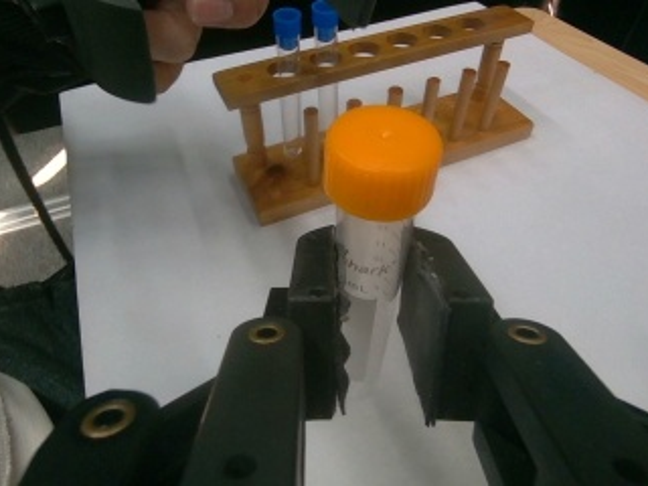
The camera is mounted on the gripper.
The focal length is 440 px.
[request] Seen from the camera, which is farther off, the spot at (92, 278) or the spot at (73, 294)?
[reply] The spot at (73, 294).
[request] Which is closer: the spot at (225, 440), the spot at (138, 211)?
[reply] The spot at (225, 440).
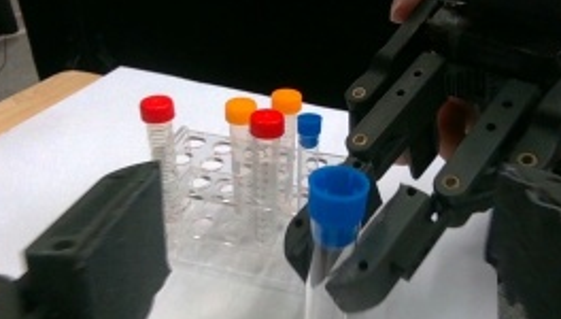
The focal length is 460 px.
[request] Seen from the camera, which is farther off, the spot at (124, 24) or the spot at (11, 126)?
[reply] The spot at (124, 24).
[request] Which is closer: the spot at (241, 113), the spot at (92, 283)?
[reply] The spot at (92, 283).
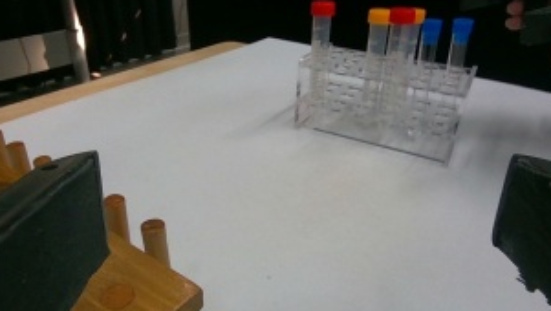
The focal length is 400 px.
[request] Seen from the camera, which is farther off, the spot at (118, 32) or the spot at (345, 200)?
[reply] The spot at (118, 32).
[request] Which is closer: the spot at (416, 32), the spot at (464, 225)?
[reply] The spot at (464, 225).
